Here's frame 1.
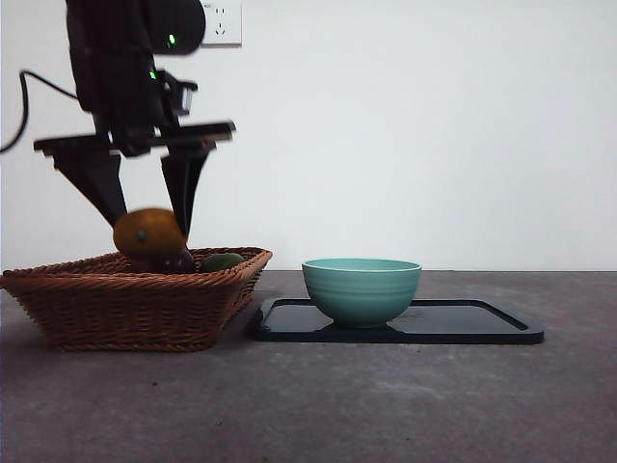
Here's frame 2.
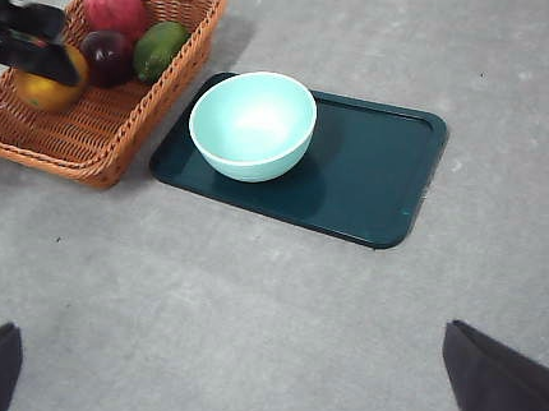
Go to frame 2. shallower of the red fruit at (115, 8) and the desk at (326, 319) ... The desk
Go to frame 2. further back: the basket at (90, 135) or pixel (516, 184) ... The basket at (90, 135)
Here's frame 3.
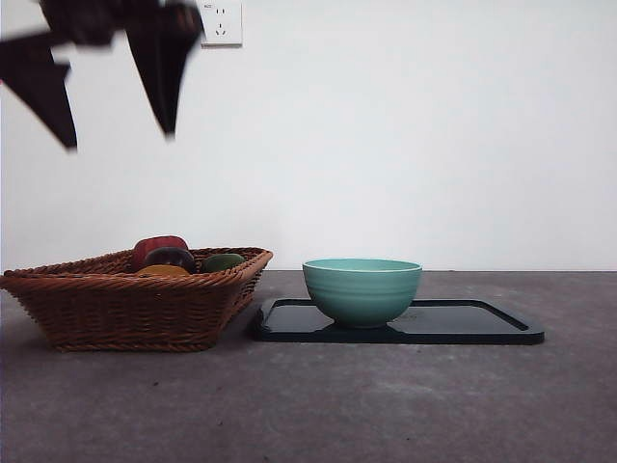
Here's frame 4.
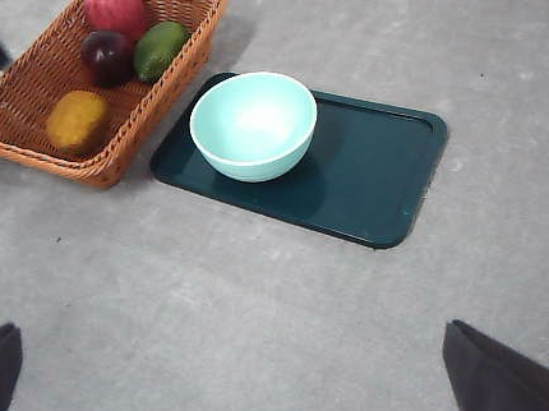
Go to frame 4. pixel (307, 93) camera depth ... 55 centimetres
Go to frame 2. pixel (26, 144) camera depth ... 62 centimetres
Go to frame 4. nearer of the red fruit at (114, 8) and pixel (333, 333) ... Pixel (333, 333)
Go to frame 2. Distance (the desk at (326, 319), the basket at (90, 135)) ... 33 centimetres
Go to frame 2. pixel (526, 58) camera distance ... 62 centimetres
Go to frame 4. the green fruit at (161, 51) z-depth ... 62 centimetres
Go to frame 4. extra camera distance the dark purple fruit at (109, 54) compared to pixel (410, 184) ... 8 centimetres
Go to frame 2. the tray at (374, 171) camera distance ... 55 centimetres
